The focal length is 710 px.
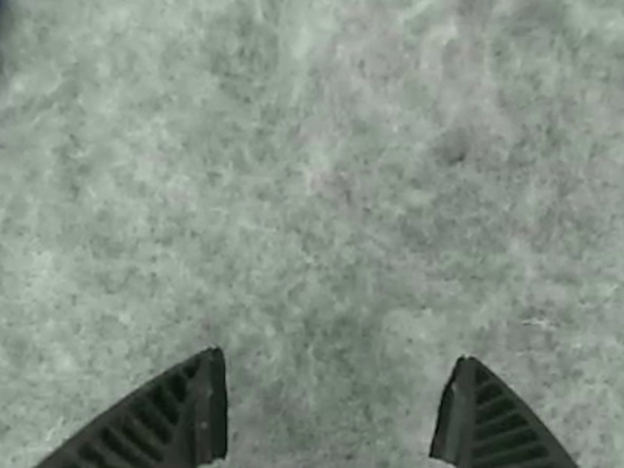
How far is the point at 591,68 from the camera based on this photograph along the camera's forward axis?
0.463 ft

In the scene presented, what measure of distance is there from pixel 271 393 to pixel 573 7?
0.302 feet

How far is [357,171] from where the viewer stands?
13.2 cm

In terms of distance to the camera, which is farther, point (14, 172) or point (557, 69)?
point (557, 69)

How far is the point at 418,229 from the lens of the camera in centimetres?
13.5

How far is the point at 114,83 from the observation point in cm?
12.1

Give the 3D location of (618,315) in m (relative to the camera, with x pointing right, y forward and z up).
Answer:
(0.061, 0.146, -0.016)

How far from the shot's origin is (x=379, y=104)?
13.2 cm

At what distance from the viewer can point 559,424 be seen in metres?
0.14

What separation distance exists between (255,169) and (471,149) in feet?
0.14

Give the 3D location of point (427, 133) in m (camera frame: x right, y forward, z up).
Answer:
(0.021, 0.134, 0.019)

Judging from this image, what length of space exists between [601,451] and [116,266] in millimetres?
103

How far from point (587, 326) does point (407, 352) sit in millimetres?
37

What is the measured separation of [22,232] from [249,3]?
5.6 centimetres

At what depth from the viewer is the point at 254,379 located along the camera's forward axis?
0.13 meters

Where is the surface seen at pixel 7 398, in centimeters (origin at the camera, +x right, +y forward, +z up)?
(-5.3, 12.0, -2.9)

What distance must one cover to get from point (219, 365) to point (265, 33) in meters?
0.06

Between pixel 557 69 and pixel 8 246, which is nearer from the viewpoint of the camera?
pixel 8 246

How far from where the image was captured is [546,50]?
139mm

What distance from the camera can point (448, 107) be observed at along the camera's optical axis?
0.14m
